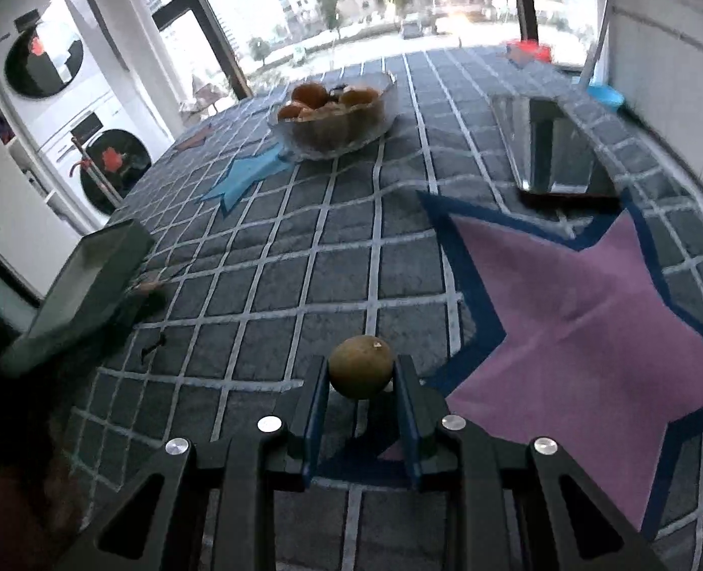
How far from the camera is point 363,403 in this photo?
12.4cm

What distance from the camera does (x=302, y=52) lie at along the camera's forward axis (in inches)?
66.72

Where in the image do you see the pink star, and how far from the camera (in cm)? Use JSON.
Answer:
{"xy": [584, 296], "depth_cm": 11.4}

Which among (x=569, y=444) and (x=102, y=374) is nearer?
(x=569, y=444)

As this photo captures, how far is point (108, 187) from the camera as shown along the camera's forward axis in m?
0.975

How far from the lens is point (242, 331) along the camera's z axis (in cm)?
17.0

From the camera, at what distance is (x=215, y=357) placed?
164 millimetres

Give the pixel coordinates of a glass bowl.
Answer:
[367, 132]

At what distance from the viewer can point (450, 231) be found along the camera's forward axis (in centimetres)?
16.2

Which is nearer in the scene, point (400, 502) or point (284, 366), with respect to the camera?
point (400, 502)

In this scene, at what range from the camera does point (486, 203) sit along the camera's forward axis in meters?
0.160

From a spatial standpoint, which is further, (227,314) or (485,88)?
(485,88)

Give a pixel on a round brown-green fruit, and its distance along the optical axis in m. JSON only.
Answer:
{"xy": [360, 362], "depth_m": 0.105}

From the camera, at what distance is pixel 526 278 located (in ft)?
0.430

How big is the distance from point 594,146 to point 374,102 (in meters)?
0.178

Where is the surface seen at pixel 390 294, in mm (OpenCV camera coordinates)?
(19, 5, 154)

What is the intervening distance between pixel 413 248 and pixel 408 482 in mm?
118

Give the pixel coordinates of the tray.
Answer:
(90, 281)

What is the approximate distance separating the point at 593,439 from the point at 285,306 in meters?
0.165

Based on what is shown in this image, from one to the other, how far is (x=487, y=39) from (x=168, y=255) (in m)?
2.048

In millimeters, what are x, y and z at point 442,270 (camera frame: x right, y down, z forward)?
(46, -8, 153)

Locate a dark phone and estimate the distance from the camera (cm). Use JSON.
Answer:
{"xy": [553, 150], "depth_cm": 17.3}
